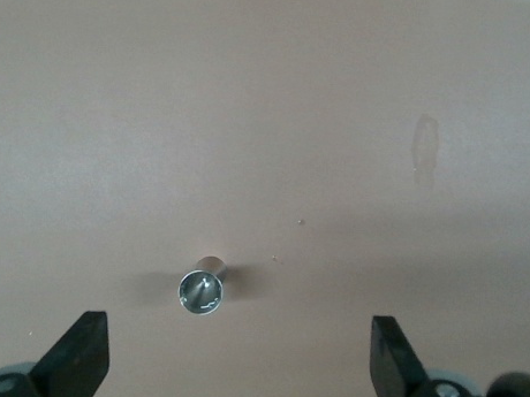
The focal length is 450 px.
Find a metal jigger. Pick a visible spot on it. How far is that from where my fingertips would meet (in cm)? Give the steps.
Where the fingertips would meet: at (239, 336), depth ≈ 16.4 cm
Metal jigger: at (201, 287), depth ≈ 50.4 cm
Forward = object depth − fingertip depth = 50.4 − 16.4 = 34.0 cm
Right of the fingertips ≈ -6.5 cm
Down from the fingertips ≈ 7.2 cm
Straight-line distance = √(forward² + right² + down²) = √(34.0² + (-6.5)² + 7.2²) = 35.4 cm
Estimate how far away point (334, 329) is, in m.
0.605
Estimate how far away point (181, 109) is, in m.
0.611
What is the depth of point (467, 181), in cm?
62.0
